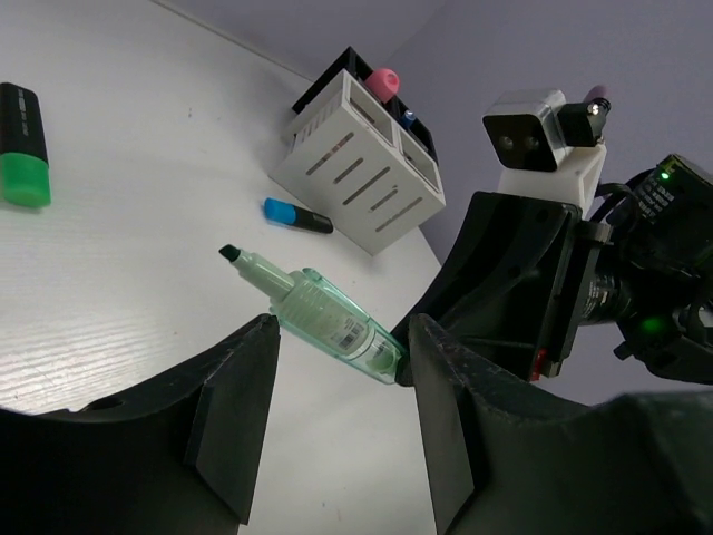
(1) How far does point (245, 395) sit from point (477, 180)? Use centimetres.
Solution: 78 cm.
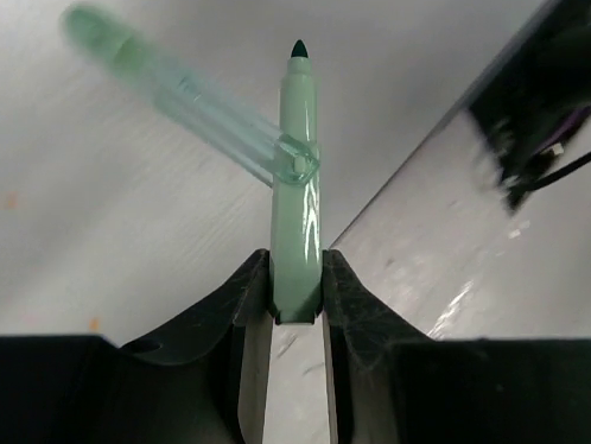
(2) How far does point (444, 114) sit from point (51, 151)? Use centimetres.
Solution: 25 cm.
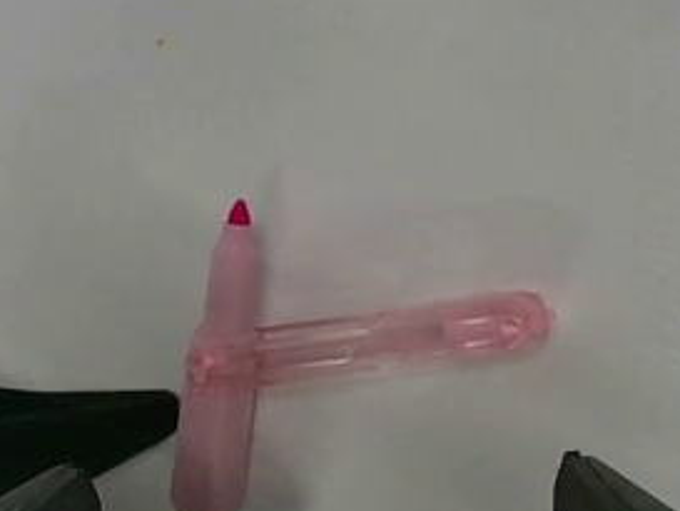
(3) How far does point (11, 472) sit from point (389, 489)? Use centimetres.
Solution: 9 cm.
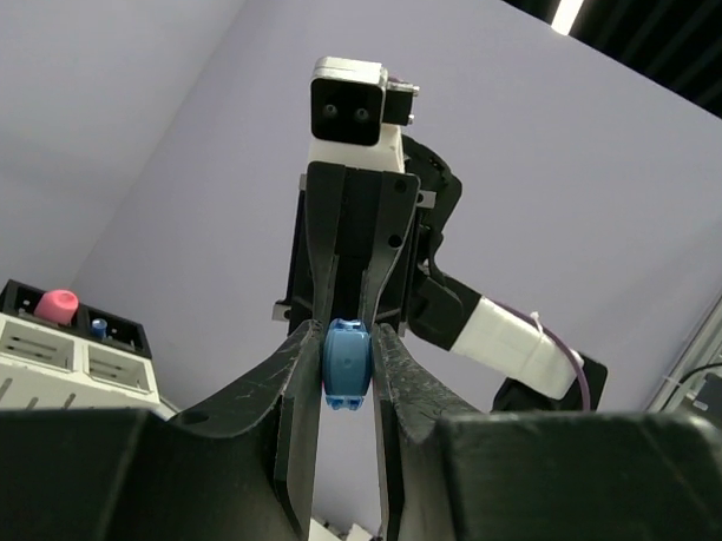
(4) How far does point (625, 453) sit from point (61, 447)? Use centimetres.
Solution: 4 cm.
